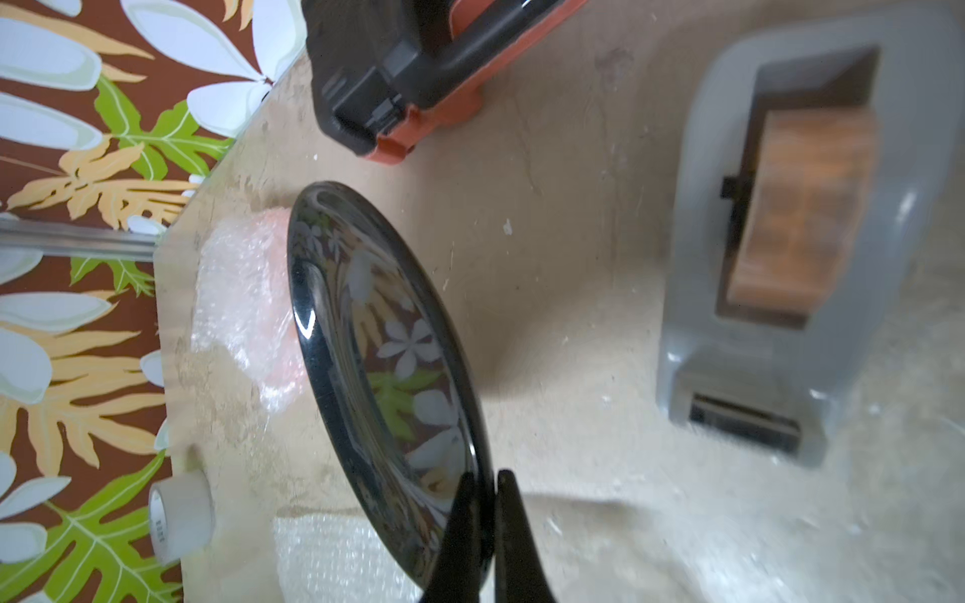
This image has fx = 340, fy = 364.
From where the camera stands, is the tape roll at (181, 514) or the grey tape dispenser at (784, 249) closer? The grey tape dispenser, it seems.
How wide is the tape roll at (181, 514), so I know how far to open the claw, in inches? About 3.3 in.
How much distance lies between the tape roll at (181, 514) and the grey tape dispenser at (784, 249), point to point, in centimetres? Approximately 63.5 cm.
